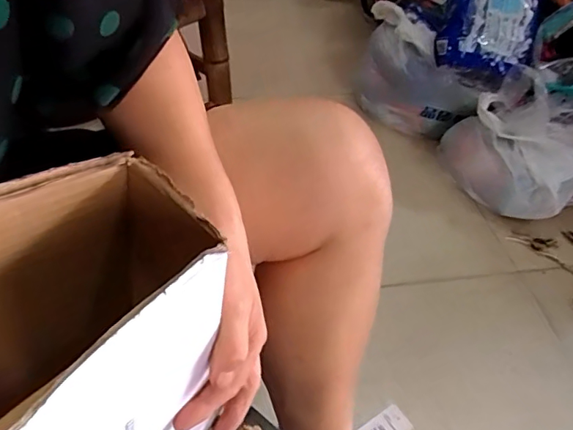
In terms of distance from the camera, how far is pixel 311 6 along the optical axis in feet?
5.77

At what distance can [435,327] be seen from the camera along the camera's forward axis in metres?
0.85

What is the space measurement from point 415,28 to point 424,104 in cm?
15.9

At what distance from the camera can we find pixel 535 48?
905mm

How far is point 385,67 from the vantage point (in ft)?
3.60

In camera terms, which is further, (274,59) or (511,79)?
(274,59)

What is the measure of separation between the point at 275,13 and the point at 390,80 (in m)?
0.93

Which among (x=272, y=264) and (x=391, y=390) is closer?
(x=272, y=264)

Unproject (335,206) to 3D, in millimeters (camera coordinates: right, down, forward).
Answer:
(39, -7, 398)

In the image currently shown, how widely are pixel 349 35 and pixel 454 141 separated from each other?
716mm

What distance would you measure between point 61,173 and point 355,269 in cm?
24.6

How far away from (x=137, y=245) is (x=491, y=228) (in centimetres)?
80.2

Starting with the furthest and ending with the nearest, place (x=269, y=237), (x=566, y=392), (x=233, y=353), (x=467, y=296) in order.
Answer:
1. (x=467, y=296)
2. (x=566, y=392)
3. (x=269, y=237)
4. (x=233, y=353)

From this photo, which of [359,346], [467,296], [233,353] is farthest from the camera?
[467,296]

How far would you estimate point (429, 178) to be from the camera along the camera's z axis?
108.8 cm

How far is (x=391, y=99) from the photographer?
1104mm

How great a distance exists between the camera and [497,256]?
0.94 meters

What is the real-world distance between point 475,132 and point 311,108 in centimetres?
68.9

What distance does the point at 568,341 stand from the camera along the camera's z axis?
780 mm

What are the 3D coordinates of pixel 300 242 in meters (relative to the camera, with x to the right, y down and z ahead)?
(0.012, 0.022, 0.414)

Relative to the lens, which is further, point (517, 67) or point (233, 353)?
point (517, 67)

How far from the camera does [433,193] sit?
1.06 metres

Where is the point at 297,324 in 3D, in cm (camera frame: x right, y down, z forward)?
(1.1, 9.8, 44.9)
